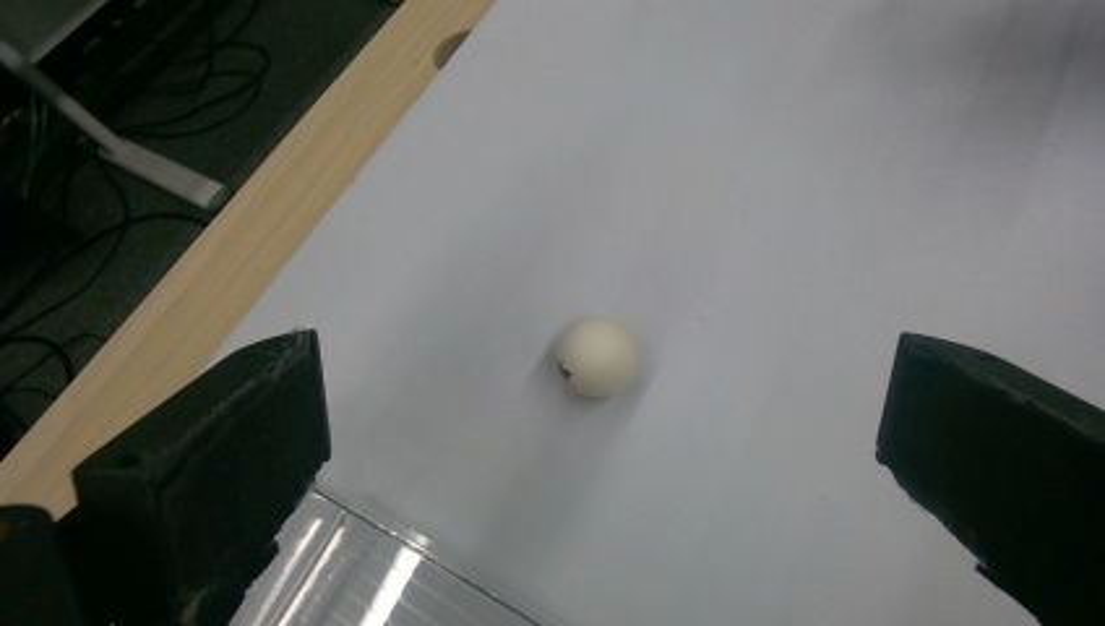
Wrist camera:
lens-to-tray distance - 27.8 cm
breadth of the ball - 4.6 cm
distance camera to the ball - 27.3 cm
